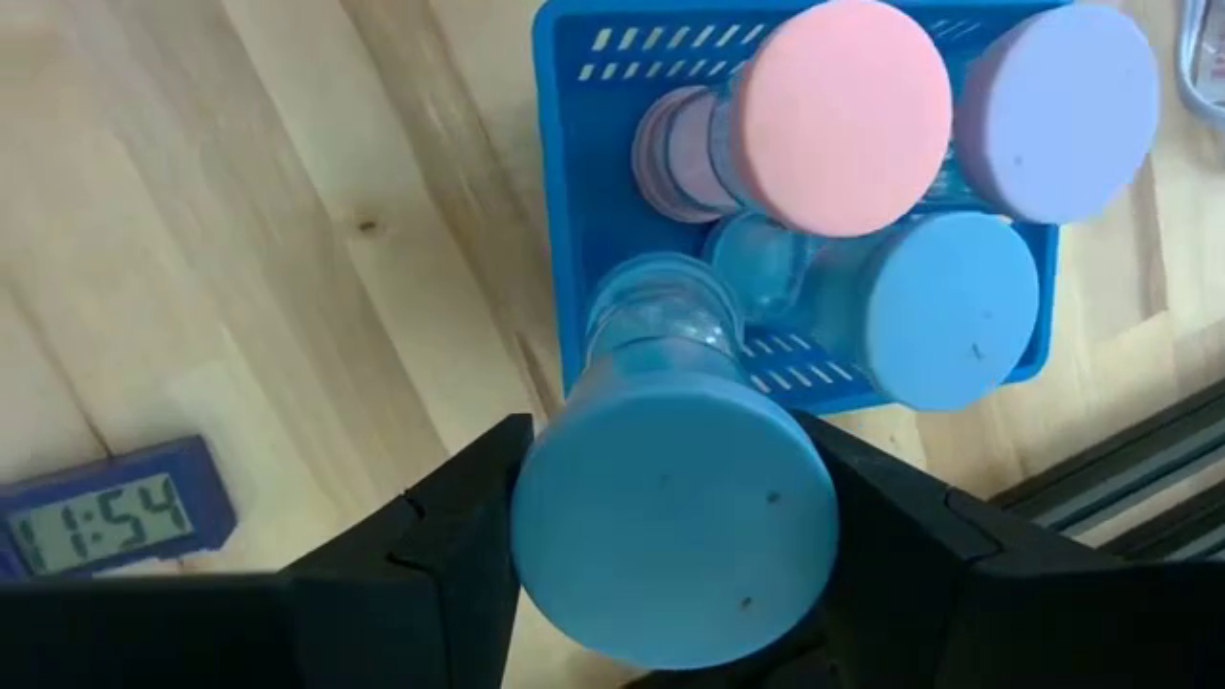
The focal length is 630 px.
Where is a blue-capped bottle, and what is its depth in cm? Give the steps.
Location: (674, 517)
Edges: (514, 553), (781, 407)
Apparent span = √((781 − 514)² + (553 − 407)²) = 304 px
Physical span ≈ 4.0 cm
Depth = focal length × physical span ÷ apparent span = 630 × 4.0 ÷ 304 = 8.3 cm
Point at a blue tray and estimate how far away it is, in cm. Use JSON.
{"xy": [556, 230], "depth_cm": 14.8}
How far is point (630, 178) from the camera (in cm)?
20.8
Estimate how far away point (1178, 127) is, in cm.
25.2
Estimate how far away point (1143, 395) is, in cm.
27.9
